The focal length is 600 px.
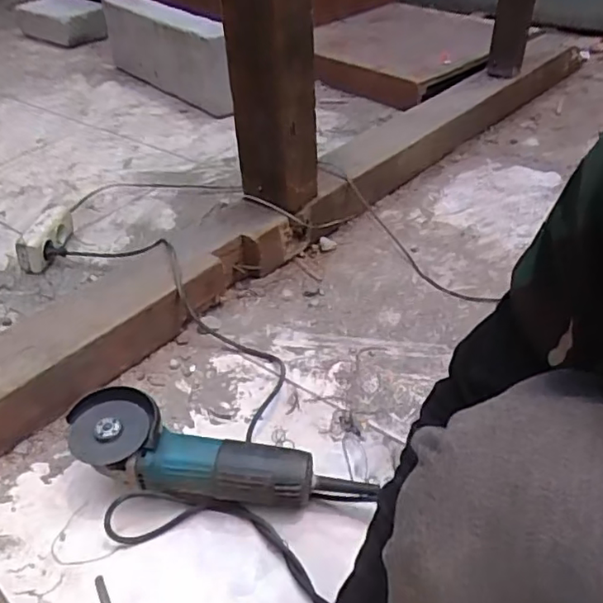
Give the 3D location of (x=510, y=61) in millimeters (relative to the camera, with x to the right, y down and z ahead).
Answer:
(480, -550, 1369)

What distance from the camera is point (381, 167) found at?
43.50 inches

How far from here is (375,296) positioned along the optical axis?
0.928 m

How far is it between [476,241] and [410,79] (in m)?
0.673

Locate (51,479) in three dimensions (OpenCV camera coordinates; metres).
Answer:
(-0.295, 0.210, 0.704)

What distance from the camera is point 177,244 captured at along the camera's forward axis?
0.916m

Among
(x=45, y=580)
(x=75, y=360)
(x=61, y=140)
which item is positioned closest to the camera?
(x=45, y=580)

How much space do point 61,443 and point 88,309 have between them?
0.562 feet

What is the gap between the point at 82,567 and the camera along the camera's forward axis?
0.618m

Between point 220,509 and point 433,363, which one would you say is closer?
point 220,509

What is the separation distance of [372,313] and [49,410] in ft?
1.522

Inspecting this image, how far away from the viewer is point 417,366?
81.1 centimetres

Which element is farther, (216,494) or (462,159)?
(462,159)

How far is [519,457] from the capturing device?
0.210 meters

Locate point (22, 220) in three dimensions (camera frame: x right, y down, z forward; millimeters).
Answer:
(-533, -154, 1141)

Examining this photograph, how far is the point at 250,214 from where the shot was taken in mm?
970

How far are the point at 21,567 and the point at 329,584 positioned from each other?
32.0 centimetres

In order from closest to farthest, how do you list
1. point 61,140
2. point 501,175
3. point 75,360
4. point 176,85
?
point 75,360
point 501,175
point 61,140
point 176,85

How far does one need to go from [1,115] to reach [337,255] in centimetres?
110.2

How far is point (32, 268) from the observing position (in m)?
1.014

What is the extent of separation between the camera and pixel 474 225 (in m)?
1.067

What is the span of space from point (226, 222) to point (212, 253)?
87 millimetres

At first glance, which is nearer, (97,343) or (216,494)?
(216,494)
